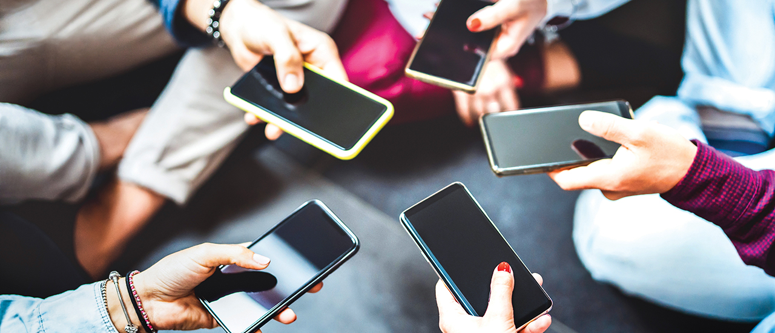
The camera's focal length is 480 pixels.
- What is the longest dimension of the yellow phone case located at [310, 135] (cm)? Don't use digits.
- Fourteen centimetres.
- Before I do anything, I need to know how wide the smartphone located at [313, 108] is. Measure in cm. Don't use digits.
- Six centimetres.
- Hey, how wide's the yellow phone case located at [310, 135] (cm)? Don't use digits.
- Seven centimetres.
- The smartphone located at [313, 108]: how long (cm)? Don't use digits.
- Fourteen centimetres.
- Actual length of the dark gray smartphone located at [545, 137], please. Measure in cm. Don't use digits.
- Thirteen centimetres.
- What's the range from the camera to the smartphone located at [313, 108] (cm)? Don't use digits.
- Forty-two centimetres.
